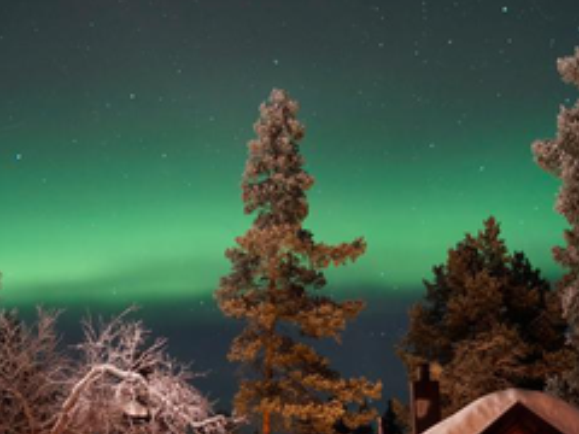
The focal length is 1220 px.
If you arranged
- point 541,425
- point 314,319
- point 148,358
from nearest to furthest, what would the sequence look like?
point 541,425 → point 148,358 → point 314,319

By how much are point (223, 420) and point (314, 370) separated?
14.9 m

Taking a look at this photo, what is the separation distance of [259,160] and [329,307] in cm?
574

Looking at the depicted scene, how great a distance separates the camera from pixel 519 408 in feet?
71.6

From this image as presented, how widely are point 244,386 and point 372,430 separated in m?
22.5

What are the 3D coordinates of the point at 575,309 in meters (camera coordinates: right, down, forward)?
(7.06, 2.29, 30.39)

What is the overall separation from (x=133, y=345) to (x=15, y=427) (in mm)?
14840

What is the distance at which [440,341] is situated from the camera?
44.5 metres

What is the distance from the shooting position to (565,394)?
32.9m

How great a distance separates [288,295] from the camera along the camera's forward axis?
41.4m

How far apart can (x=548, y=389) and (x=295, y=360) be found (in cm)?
973

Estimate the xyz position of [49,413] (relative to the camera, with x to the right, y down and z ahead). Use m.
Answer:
(-7.60, 6.22, 38.55)

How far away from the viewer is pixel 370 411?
40637 mm

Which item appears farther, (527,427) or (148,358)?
(148,358)

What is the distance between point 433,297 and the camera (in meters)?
46.6

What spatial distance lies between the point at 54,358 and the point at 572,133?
16718mm

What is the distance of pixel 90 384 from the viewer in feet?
90.4

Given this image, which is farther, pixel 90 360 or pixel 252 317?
pixel 252 317

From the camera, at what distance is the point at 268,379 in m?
41.2

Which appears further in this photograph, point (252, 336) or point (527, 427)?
point (252, 336)

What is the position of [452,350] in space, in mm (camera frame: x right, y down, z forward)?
(5916, 4864, 44621)

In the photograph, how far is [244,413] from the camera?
41096 mm

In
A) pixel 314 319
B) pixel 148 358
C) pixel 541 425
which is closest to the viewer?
pixel 541 425
